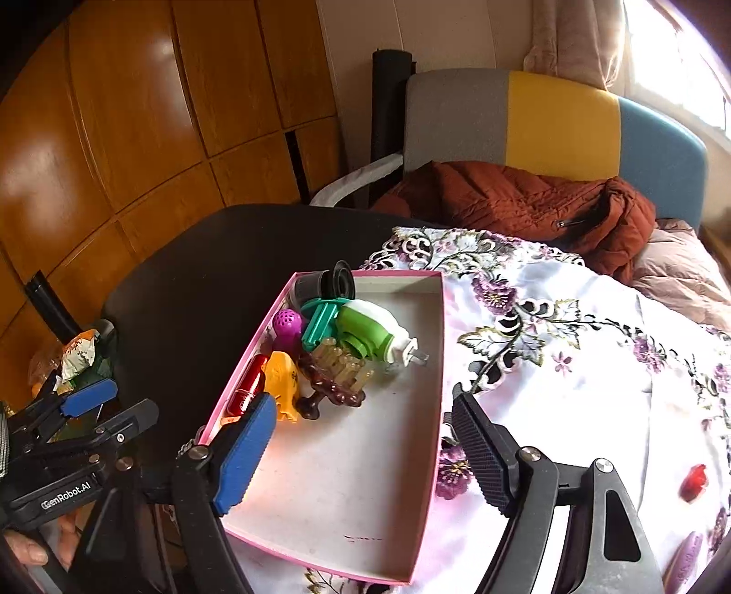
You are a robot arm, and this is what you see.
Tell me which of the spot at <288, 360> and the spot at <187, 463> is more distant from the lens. The spot at <288, 360>, it's more distant.
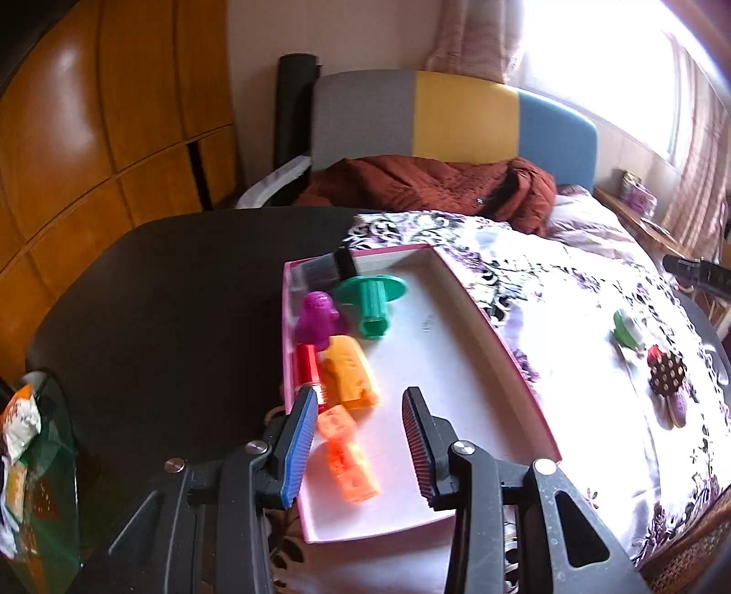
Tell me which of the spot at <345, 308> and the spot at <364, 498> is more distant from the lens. The spot at <345, 308>, it's more distant.
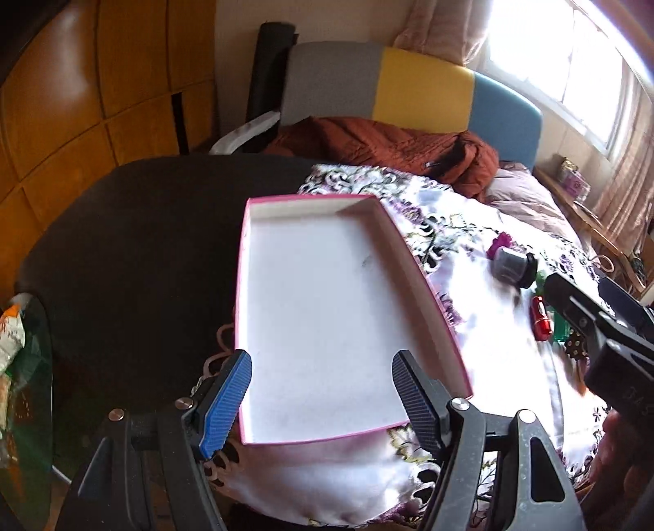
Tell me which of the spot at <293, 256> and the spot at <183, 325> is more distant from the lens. The spot at <293, 256>, it's more distant.
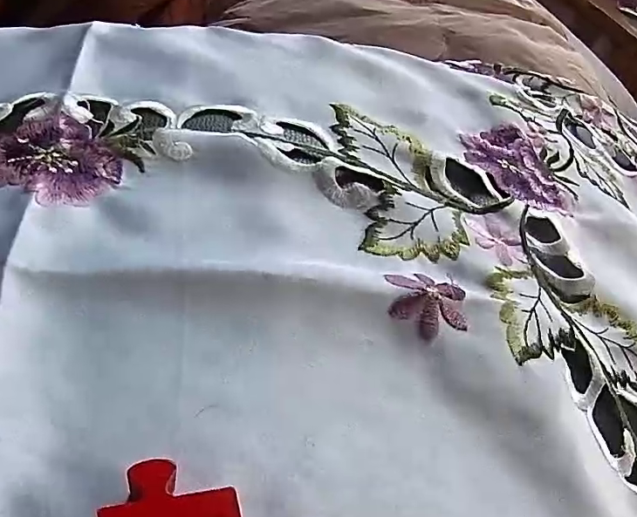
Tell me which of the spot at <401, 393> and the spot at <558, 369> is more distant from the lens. The spot at <558, 369>, it's more distant.
